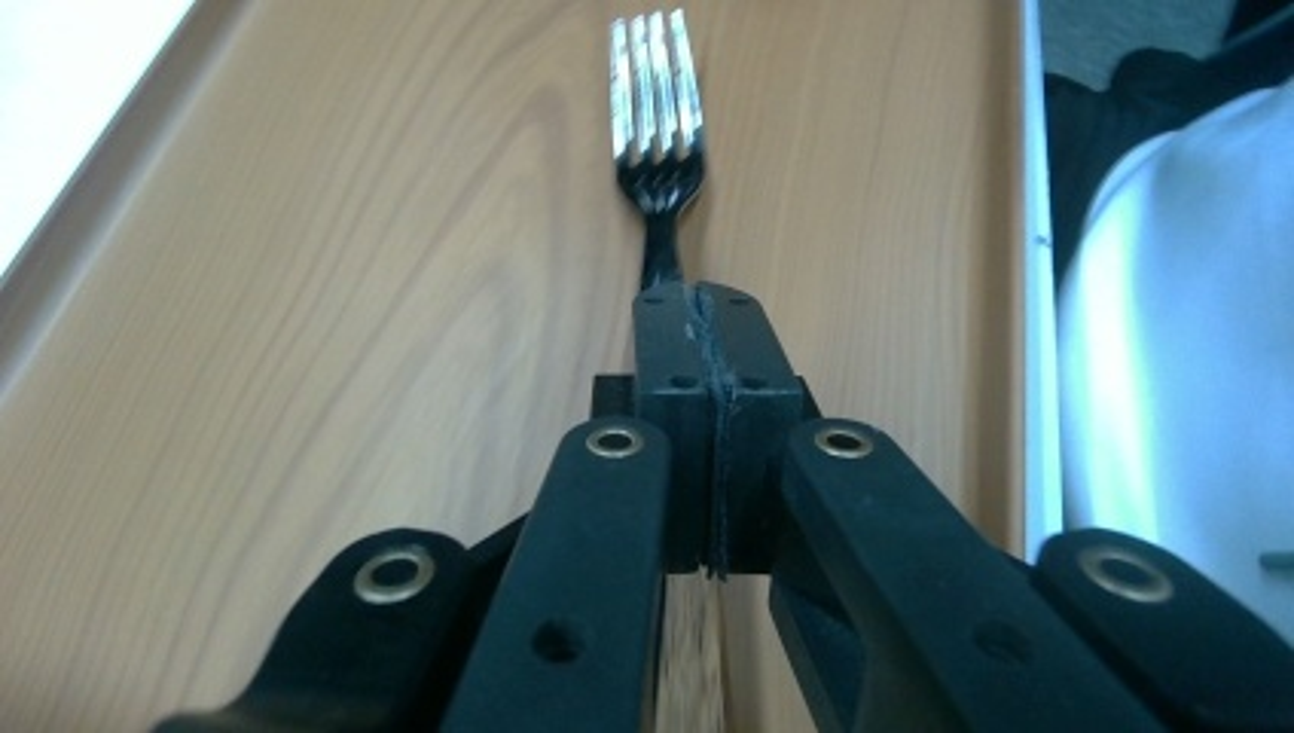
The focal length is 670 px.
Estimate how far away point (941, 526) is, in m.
0.064
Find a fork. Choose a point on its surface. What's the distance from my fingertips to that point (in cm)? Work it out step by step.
Where the fingertips would meet: pixel (676, 338), depth ≈ 10.8 cm
Fork: pixel (657, 145), depth ≈ 17.5 cm
Forward = object depth − fingertip depth = 17.5 − 10.8 = 6.7 cm
Right of the fingertips ≈ -0.2 cm
Down from the fingertips ≈ -5.4 cm
Straight-line distance = √(forward² + right² + down²) = √(6.7² + (-0.2)² + (-5.4)²) = 8.6 cm
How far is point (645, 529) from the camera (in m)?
0.063
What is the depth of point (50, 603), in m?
0.155
